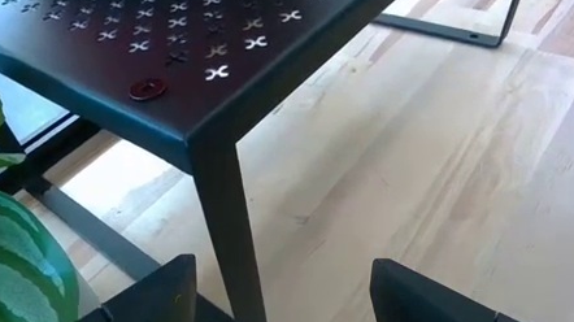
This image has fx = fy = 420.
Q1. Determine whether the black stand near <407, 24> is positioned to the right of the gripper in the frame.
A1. yes

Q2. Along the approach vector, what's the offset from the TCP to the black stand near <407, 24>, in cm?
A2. 30.6 centimetres

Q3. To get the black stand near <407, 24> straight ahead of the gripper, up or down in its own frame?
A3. up

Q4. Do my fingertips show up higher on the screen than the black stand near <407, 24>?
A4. no

